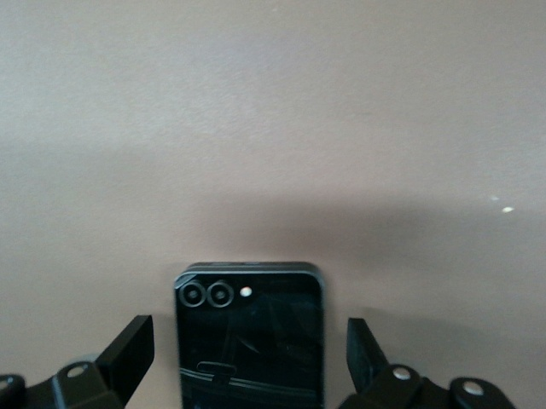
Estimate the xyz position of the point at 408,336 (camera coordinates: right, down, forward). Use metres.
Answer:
(0.067, 0.066, 0.165)

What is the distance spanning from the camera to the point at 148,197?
0.17 m

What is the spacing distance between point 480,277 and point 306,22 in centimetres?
14.7

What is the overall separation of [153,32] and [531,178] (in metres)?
0.19

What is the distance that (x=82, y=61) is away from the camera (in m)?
0.16

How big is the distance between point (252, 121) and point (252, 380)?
12.6 centimetres

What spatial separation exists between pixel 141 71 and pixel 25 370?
177 millimetres

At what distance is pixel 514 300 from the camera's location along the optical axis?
0.16 meters

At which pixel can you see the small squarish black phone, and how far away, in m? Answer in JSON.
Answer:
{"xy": [251, 331], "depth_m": 0.157}

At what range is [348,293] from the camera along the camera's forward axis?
0.541 ft

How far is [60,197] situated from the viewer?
6.74 inches

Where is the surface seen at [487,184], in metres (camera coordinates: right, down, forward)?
(0.100, -0.010, 0.154)

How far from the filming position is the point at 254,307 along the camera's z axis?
0.15 meters

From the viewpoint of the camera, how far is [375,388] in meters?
0.10

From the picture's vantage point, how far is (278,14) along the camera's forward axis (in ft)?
0.50
